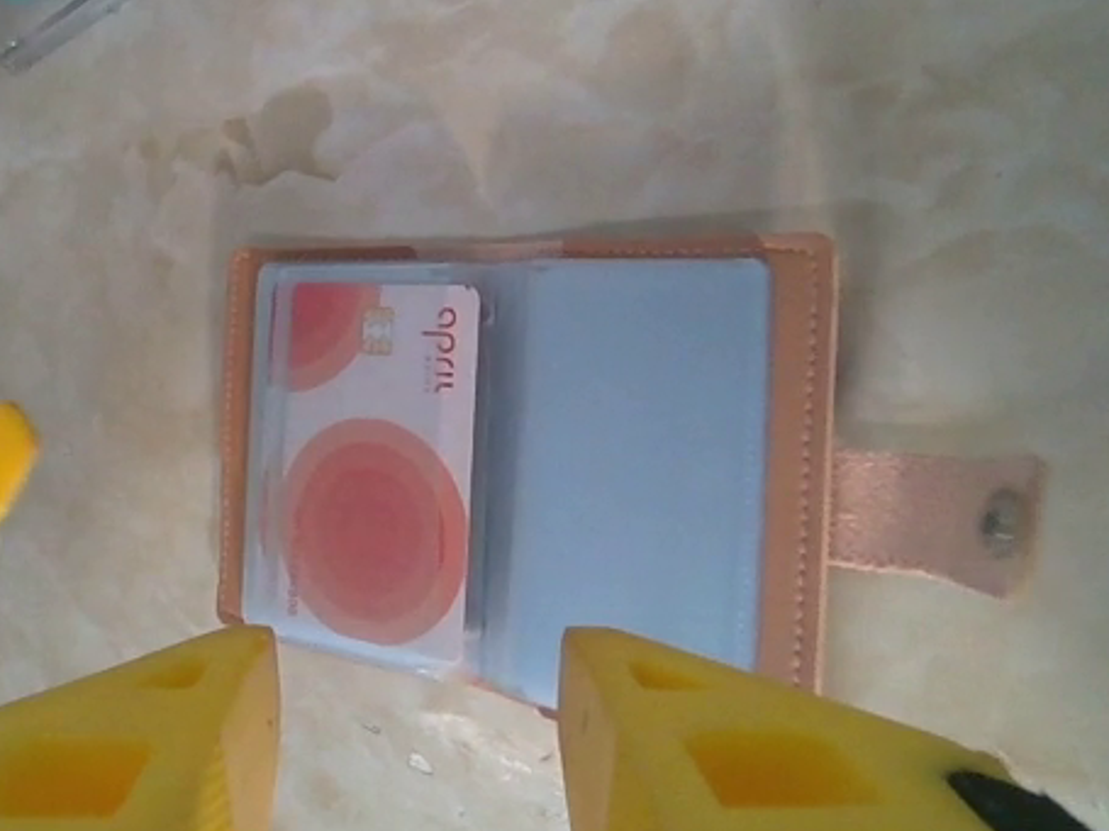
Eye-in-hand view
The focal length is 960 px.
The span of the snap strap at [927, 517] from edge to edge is 2 centimetres.
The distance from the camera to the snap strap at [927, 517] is 18 centimetres.
